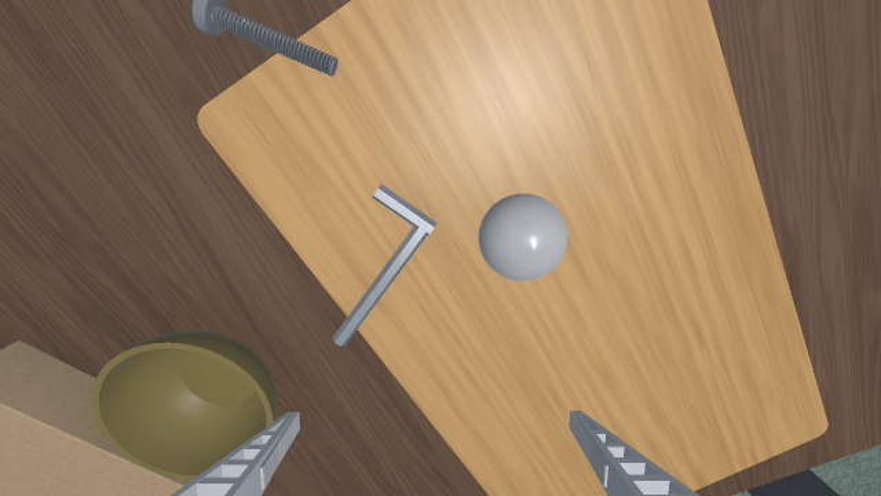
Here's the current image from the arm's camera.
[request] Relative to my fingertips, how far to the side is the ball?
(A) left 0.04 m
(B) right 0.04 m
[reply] (B)
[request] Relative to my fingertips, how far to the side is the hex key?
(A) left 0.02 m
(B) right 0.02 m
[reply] (A)
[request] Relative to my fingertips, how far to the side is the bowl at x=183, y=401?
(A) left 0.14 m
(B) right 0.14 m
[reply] (A)
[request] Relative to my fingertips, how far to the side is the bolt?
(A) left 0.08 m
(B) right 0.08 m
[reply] (A)
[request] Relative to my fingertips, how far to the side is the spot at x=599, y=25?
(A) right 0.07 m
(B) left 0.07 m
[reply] (A)
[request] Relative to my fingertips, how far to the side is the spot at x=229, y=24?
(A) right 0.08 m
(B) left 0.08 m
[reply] (B)
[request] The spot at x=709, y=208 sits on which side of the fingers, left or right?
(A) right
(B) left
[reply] (A)
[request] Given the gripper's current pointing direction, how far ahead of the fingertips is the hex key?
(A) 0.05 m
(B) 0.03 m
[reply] (A)
